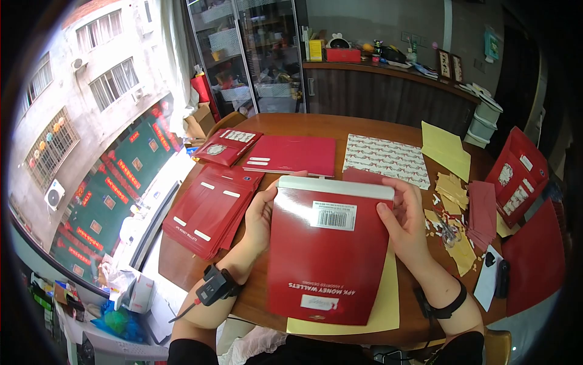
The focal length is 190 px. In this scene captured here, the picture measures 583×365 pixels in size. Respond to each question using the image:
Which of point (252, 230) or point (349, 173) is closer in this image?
point (252, 230)

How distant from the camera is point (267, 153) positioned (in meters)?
0.560

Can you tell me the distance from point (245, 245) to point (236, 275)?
2.24 inches

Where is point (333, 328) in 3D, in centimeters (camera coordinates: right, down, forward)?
(7.2, 24.7, 26.2)

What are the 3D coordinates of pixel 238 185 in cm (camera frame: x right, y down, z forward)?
(-14.8, -1.4, 48.8)

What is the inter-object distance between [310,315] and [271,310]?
0.072m

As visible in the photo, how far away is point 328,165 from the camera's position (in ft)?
1.669

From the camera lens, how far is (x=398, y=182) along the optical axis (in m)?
0.252

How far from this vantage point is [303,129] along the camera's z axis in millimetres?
655

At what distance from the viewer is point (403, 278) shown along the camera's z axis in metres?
0.298

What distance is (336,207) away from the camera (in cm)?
28.6

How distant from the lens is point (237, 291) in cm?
28.4

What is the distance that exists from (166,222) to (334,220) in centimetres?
44.8

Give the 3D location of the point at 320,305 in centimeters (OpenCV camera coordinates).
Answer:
(4.7, 19.8, 27.4)

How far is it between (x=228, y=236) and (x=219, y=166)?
10.05 inches

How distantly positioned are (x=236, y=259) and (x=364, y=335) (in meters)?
0.272

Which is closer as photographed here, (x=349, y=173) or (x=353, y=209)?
(x=353, y=209)

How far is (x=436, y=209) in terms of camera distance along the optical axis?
15.03 inches

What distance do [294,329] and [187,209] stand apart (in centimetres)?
39.6

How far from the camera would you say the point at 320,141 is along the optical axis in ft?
1.926
